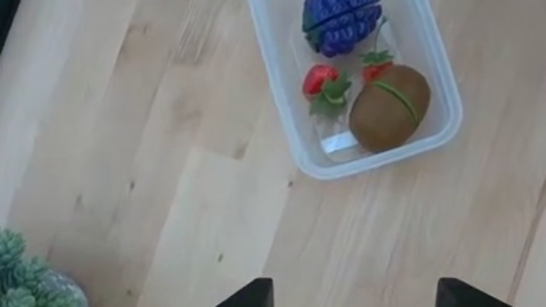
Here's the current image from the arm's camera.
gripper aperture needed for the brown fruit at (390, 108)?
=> 6.3cm
